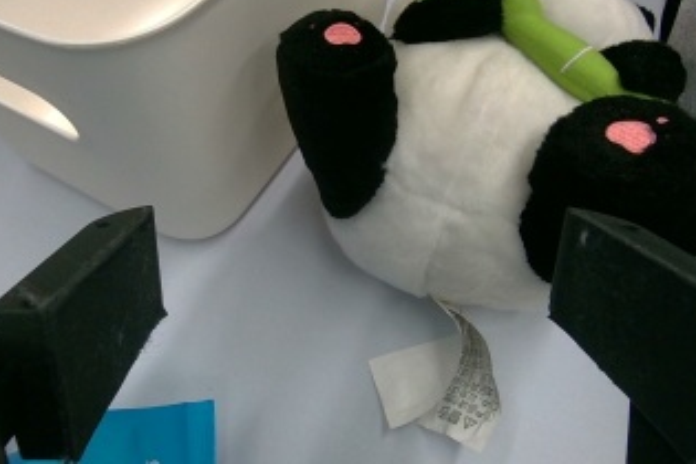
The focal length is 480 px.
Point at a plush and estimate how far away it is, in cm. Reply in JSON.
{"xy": [491, 118], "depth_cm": 17.8}
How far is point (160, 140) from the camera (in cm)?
18.7
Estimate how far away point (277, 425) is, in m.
0.220
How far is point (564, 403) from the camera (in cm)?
22.0
